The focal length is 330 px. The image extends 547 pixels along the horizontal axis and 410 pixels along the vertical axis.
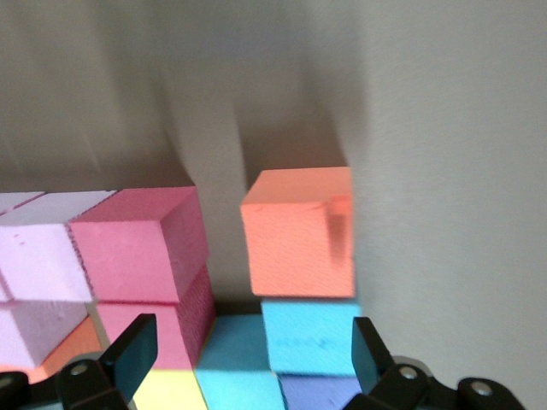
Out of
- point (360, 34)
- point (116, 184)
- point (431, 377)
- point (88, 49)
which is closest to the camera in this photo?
point (431, 377)

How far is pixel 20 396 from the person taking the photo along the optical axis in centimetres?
9.5

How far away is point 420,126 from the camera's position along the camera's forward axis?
20.2cm

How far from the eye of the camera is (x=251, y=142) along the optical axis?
8.72 inches

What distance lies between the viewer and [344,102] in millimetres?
203

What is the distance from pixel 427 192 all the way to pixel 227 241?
0.147 m

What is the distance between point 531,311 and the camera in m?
0.244

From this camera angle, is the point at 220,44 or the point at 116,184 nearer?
the point at 220,44

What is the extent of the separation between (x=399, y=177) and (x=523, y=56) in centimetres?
9.1

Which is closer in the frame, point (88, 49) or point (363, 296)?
point (88, 49)

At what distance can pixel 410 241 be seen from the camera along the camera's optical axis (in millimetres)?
234

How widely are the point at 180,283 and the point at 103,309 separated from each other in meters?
0.059

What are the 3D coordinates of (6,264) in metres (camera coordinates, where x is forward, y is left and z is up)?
(0.221, 0.182, -0.038)

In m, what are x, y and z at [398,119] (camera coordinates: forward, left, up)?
(0.202, -0.075, 0.055)

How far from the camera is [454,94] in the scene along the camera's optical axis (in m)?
0.192

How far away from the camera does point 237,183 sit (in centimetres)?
23.6

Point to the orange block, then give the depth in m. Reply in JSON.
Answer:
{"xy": [297, 231], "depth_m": 0.172}

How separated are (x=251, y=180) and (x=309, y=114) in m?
0.060
